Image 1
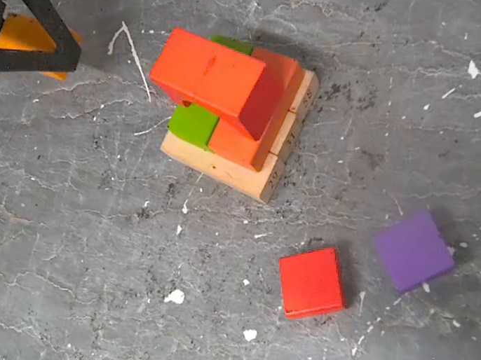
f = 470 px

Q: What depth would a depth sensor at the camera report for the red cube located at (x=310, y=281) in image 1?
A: 241 mm
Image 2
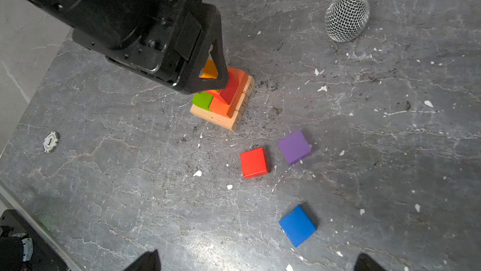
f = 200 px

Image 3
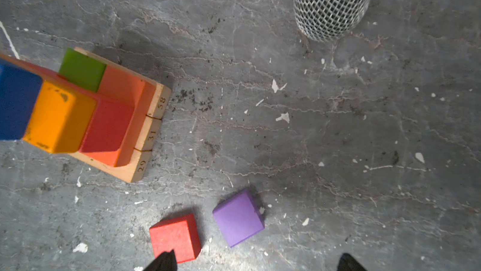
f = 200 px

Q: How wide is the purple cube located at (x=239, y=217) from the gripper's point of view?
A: 31 mm
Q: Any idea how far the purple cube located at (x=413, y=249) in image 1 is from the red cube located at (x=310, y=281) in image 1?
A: 53 mm
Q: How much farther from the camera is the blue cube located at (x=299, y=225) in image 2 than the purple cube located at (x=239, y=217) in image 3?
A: 65 mm
